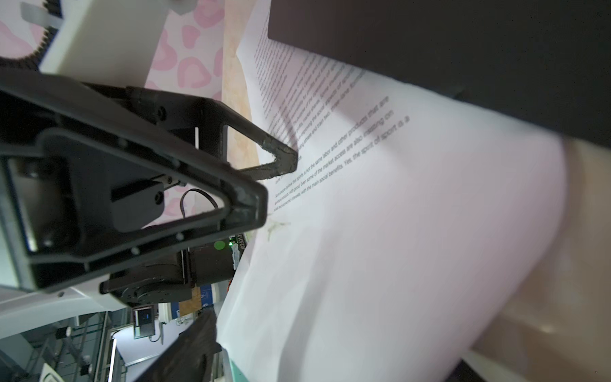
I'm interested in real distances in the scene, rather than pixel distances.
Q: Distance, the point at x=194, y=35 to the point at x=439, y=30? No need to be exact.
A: 51 cm
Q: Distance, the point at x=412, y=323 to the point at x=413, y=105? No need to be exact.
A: 7 cm
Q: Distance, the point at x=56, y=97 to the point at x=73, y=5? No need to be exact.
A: 7 cm
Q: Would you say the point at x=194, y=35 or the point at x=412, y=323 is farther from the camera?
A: the point at x=194, y=35
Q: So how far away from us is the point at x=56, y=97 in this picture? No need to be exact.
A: 6 cm
